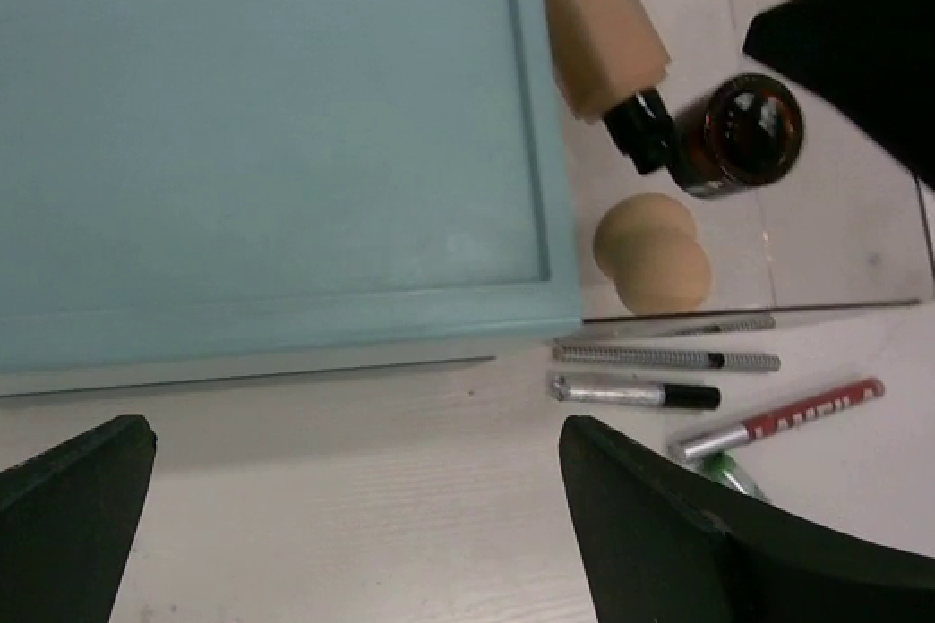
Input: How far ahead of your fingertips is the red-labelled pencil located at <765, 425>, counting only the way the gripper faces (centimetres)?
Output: 12.9 centimetres
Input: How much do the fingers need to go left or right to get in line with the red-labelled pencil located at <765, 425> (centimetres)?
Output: Right: 21.1 centimetres
